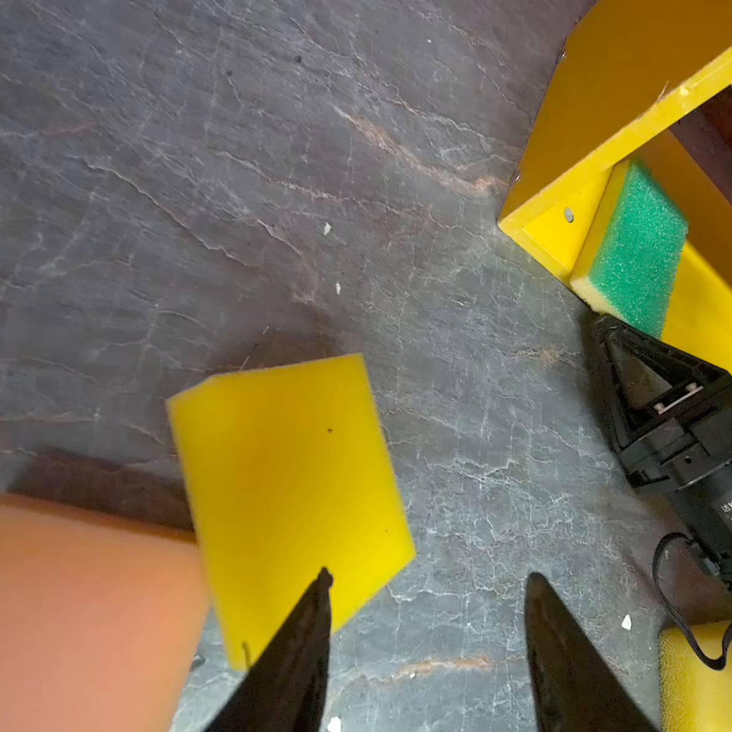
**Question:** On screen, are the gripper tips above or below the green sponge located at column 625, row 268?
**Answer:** In the 2D image, the gripper tips are below the green sponge located at column 625, row 268.

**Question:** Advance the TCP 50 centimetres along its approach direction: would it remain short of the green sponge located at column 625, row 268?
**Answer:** No

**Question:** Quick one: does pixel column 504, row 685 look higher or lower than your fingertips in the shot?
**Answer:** In the shot, pixel column 504, row 685 appears lower than the fingertips.

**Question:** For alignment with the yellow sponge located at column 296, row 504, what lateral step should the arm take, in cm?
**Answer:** Best guess: 4.3 centimetres to the left.

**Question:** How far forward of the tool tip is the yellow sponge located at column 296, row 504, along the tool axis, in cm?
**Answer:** 4.3 centimetres along the approach axis.

